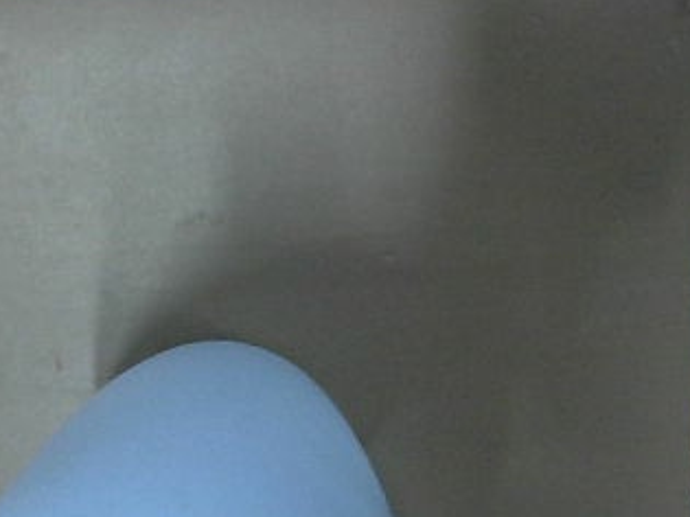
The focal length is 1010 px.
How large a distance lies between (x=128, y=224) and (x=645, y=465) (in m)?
0.129

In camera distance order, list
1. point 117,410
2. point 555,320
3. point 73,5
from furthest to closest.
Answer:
1. point 555,320
2. point 73,5
3. point 117,410

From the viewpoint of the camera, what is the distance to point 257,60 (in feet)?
0.676

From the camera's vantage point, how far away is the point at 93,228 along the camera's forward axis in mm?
215

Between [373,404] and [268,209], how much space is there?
50 millimetres

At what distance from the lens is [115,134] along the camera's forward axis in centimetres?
20.9

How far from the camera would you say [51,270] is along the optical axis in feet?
0.712

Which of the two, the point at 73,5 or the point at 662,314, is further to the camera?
the point at 662,314

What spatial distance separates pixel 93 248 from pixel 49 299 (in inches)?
0.59

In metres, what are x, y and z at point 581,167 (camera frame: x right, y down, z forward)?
(0.050, -0.019, 0.214)

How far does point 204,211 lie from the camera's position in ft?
0.704

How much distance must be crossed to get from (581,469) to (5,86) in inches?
5.95

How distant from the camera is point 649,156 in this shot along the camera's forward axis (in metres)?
0.213

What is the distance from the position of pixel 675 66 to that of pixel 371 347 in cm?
8.8

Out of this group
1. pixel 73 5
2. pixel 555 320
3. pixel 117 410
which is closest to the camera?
pixel 117 410

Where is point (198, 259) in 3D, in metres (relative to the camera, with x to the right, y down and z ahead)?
(-0.031, 0.000, 0.217)

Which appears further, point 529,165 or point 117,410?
point 529,165

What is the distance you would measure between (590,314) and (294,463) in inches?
3.47

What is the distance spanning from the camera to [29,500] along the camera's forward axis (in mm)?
148

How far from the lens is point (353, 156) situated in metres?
0.212

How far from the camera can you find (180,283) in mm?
219

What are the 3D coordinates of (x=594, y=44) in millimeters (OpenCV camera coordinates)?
(51, -44, 207)

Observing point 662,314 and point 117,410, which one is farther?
point 662,314
